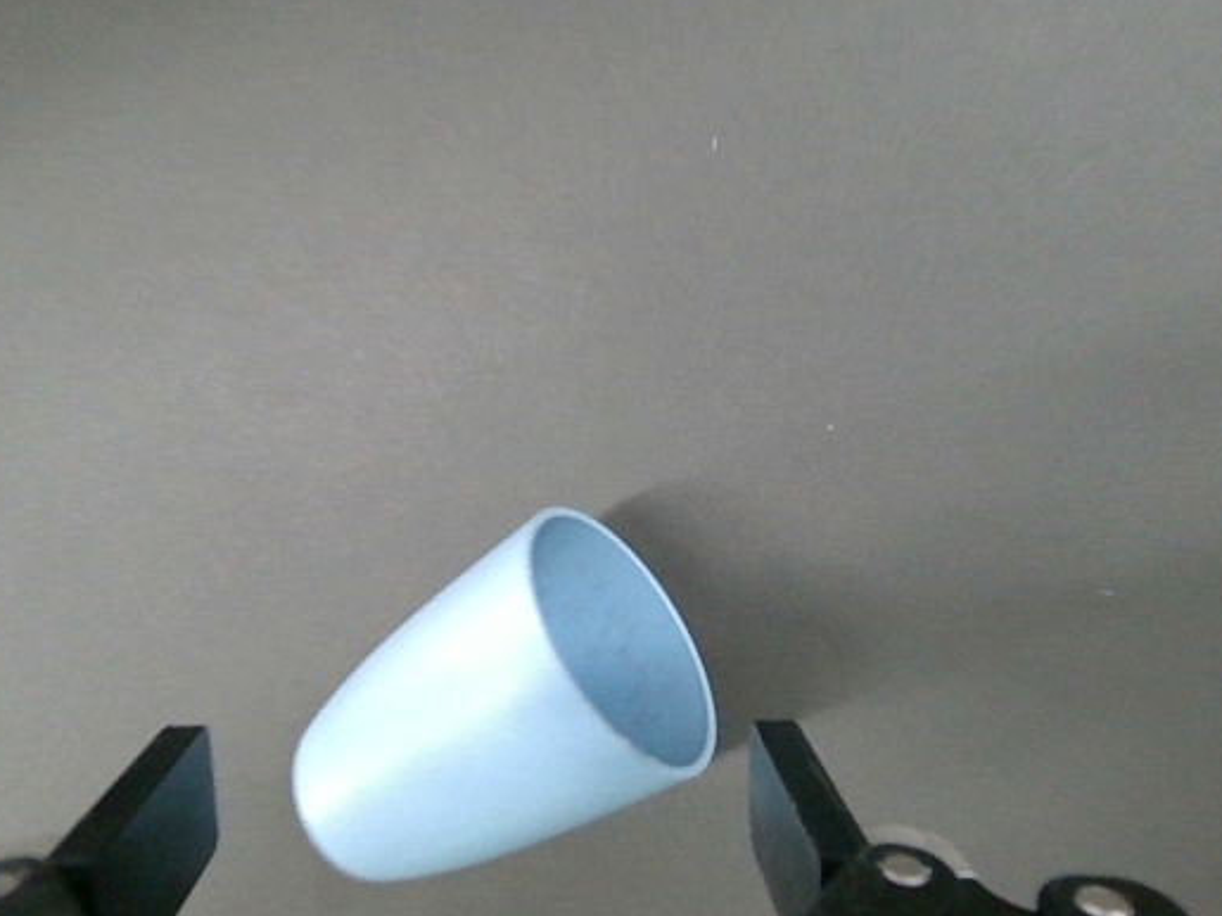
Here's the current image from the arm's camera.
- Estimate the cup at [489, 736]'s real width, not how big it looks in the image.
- 6.2 cm wide.
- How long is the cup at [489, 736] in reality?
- It's about 11.1 cm long.
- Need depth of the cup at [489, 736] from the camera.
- It's about 20.5 cm away.
